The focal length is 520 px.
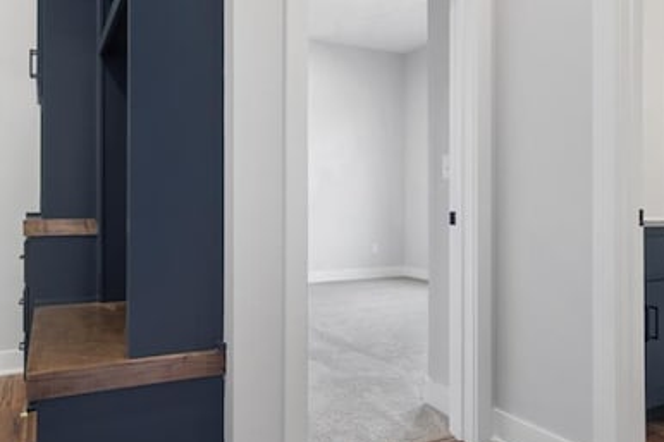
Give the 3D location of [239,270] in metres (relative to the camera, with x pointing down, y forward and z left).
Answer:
(0.15, 1.61, 0.29)

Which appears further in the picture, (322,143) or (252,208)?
(322,143)

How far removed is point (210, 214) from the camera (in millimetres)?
1649

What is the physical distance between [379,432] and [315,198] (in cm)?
433

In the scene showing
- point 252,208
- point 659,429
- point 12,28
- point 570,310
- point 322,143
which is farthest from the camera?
point 322,143

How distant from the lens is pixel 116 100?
7.75 feet

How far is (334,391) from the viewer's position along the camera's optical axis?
2.74m

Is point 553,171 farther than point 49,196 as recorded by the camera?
No

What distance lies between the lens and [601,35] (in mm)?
1770

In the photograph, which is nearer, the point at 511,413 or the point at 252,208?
the point at 252,208

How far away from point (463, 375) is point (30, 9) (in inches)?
120

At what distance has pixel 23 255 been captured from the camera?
282 cm

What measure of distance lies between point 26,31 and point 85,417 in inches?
96.5

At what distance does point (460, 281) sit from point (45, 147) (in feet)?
6.70

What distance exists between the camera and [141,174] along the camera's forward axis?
5.02 ft

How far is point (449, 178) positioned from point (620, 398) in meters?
0.99

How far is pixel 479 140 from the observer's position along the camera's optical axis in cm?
211

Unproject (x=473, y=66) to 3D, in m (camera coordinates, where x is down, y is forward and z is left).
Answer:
(-0.62, 2.10, -0.56)

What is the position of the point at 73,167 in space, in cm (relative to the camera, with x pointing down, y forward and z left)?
(-27, 253, 132)

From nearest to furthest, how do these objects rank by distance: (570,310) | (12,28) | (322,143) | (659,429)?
(570,310), (659,429), (12,28), (322,143)

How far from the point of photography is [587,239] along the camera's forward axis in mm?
1857

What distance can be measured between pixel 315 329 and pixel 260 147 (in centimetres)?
268

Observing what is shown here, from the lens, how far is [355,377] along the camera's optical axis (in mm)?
2981
